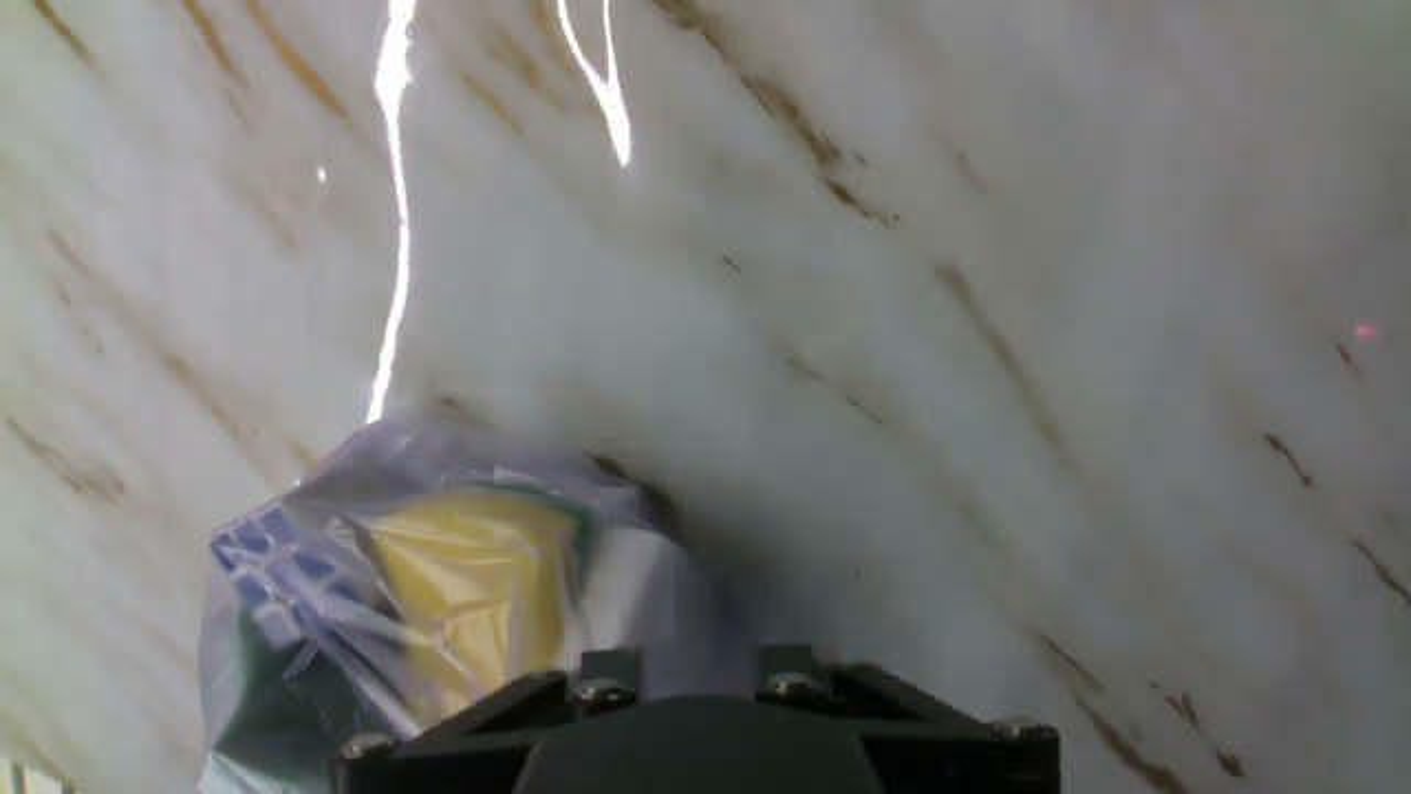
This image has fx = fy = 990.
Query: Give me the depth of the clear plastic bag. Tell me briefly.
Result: The distance from the camera to the clear plastic bag is 35.7cm.
